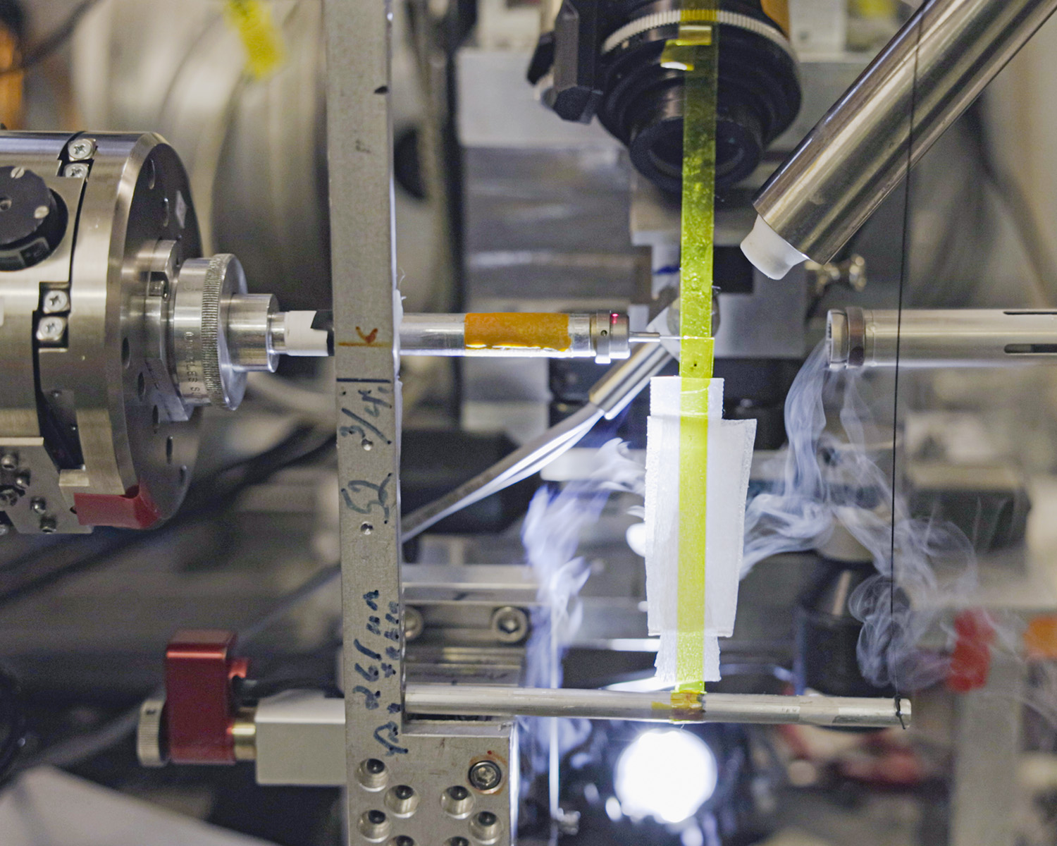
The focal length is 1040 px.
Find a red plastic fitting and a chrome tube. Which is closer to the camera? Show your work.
Red plastic fitting: pixel (201, 696), depth ≈ 25.8 cm
Chrome tube: pixel (649, 706), depth ≈ 22.1 cm
Compare the depths: 22.1 < 25.8
Closer: chrome tube
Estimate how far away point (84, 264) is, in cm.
22.0
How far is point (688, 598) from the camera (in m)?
0.232
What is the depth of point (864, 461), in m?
0.279
